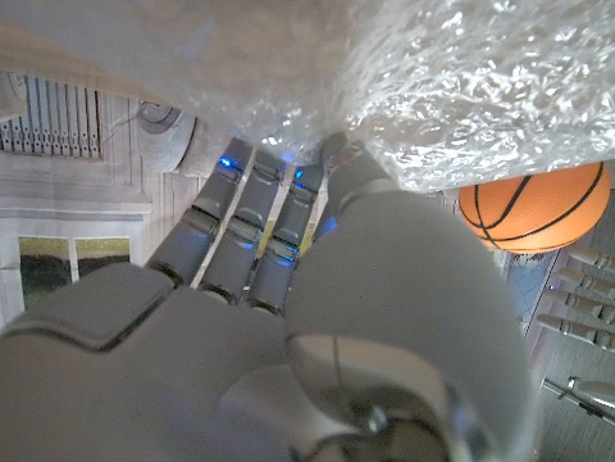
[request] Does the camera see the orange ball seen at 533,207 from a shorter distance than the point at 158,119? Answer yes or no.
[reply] Yes.
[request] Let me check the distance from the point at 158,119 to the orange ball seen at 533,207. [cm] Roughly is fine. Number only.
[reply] 49
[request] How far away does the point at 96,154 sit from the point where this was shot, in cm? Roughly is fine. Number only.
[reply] 42
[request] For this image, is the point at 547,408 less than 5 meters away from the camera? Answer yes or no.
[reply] Yes.
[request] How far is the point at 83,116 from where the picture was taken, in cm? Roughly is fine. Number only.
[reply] 40
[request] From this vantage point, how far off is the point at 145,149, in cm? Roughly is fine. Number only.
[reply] 44
